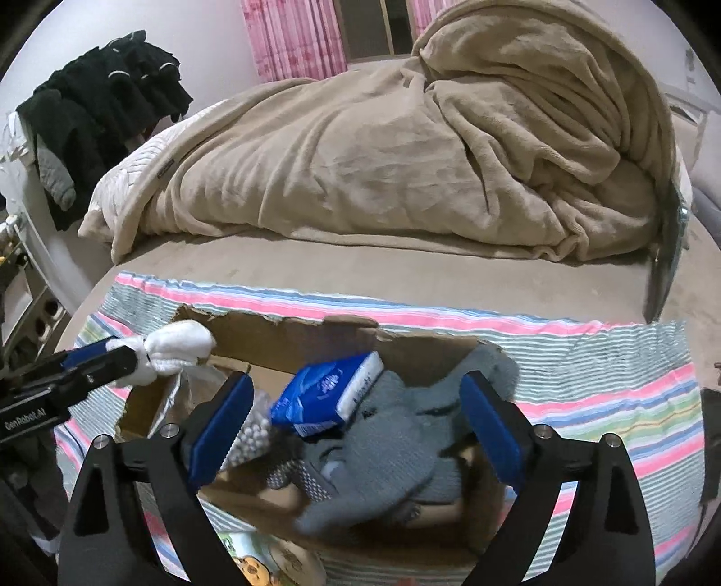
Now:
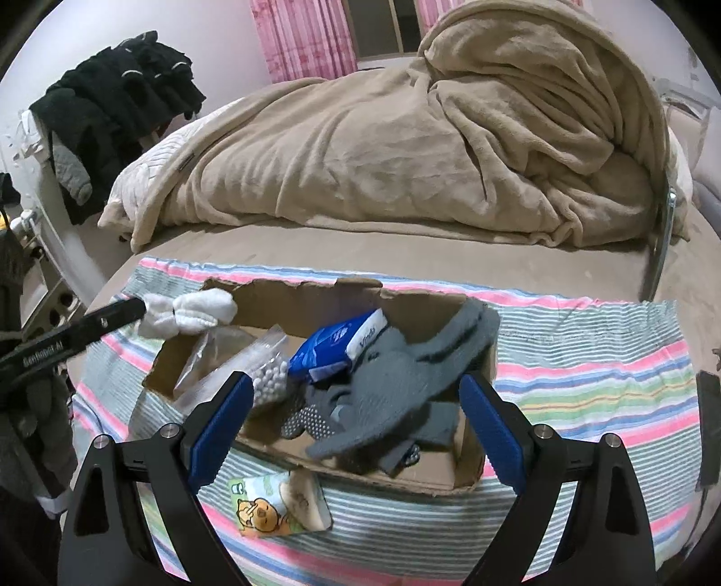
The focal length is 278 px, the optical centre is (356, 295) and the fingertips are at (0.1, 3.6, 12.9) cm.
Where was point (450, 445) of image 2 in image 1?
[455, 501]
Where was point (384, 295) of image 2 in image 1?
[380, 336]
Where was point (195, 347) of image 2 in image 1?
[166, 392]
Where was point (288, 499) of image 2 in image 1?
[279, 559]
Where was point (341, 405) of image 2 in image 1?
[333, 463]
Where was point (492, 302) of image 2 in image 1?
[498, 331]
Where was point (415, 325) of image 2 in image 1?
[416, 368]
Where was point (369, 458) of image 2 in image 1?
[367, 533]
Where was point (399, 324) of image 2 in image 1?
[397, 367]
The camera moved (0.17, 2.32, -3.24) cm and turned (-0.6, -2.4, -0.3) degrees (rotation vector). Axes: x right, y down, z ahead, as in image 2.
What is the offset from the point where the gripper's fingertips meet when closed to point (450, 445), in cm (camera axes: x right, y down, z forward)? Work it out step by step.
Same point in image 1: (455, 501)
Lens distortion: too large to triangulate
Estimated depth ≈ 16.5 cm
Right of the camera ≈ 6.5 cm
Down from the camera ≈ 10.4 cm
Offset = (right, down, depth) - fingertips = (6.5, 10.4, 16.5) - (0.1, 3.6, 12.9) = (6.4, 6.8, 3.6) cm
Between the fingers? no
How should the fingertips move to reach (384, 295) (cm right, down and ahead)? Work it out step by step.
Same point in image 1: (380, 336)
Lens distortion: small
Corrected for the turn = (380, 336) rotated by (0.6, 2.4, 0.3) degrees = (392, 333)
Disparity in y = 333 - 295 = 38 px
Pixels from centre = 333 - 295 = 38 px
Depth = (focal length · move down - pixels from centre · move ahead) / disparity = (278 · 2.32 - 38 · (-3.24)) / 38 = (644.96 - (-123.12)) / 38 = 768.08 / 38 = 20.2 cm
Right of the camera = (x - centre x) · depth / focal length = (384 - 356) · 20.2 / 278 = 2.0 cm
Down from the camera = (y - centre y) · depth / focal length = (295 - 295) · 20.2 / 278 = 0.0 cm
Offset = (right, down, depth) - fingertips = (2.0, 0.0, 20.2) - (0.1, 3.6, 12.9) = (1.9, -3.6, 7.3) cm
Between the fingers? no
